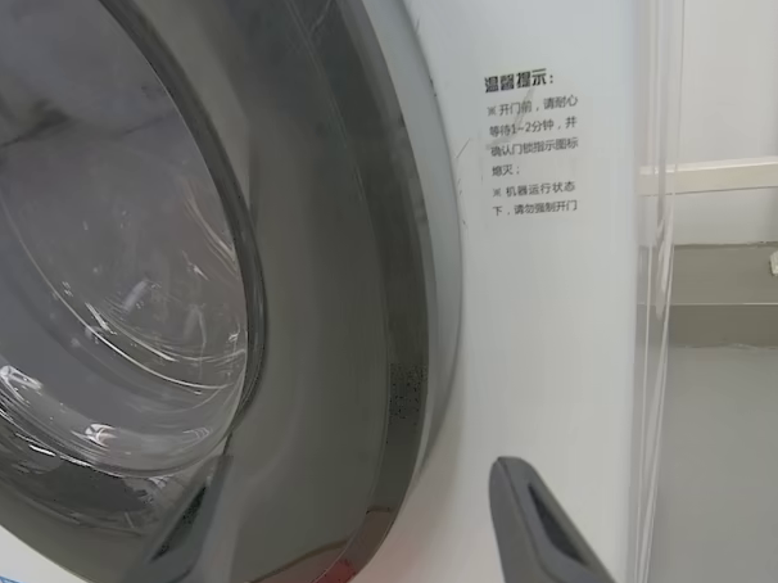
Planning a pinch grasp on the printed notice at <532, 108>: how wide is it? approx. 0.031m
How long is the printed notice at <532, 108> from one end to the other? approx. 0.047m
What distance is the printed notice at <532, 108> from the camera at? approx. 0.208m
